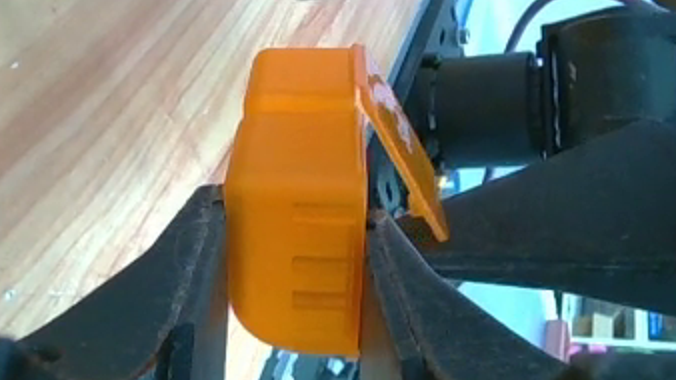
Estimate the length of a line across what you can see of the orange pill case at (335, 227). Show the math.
True span ≈ 5.9 cm
Endpoints: (330, 49), (340, 355)
Apparent span = √((340 - 330)² + (355 - 49)²) = 306 px
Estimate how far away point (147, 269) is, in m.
0.105
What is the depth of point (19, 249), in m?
0.168
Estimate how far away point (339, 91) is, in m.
0.147
